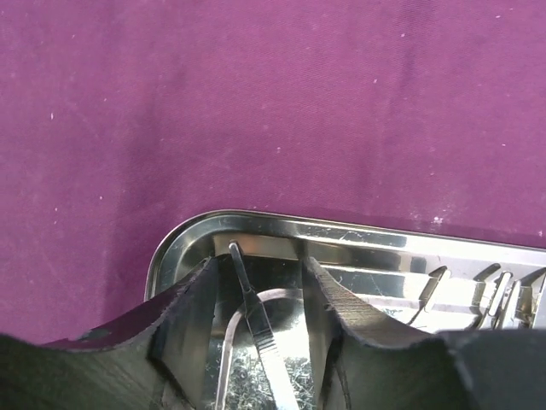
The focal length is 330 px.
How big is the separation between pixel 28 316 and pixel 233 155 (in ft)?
0.371

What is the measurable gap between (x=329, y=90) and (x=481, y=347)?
0.137 m

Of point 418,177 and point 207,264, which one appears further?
point 418,177

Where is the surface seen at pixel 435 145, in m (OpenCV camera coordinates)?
(0.076, -0.030, 0.161)

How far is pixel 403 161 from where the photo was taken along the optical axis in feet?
0.522

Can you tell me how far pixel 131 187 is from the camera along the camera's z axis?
5.65 inches

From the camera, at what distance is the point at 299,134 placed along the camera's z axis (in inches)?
5.98

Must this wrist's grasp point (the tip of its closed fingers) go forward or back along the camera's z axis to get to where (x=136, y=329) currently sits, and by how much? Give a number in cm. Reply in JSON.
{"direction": "back", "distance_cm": 7.3}

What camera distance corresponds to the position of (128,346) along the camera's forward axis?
57 millimetres

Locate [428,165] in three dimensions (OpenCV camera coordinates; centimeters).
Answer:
(7.3, -2.1, 16.1)

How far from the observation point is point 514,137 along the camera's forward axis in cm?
16.5

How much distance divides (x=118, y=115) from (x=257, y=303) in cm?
10.3

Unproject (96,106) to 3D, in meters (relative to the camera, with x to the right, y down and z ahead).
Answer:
(-0.077, -0.043, 0.139)

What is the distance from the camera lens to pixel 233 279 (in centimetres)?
15.1

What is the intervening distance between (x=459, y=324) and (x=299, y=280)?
8.8 centimetres

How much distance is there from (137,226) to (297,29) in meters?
0.112

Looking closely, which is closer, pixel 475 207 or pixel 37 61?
pixel 37 61

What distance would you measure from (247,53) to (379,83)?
0.203ft

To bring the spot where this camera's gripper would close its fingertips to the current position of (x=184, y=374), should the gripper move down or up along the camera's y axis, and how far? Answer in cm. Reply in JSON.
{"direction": "down", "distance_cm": 1.7}

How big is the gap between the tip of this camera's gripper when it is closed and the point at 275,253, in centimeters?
0.9

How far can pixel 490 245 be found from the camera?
16.5 centimetres

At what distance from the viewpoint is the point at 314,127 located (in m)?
0.152

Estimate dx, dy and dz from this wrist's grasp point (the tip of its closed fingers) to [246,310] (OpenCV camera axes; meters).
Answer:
(-0.006, 0.023, 0.005)

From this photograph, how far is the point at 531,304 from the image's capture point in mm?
172

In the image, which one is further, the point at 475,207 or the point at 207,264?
the point at 475,207
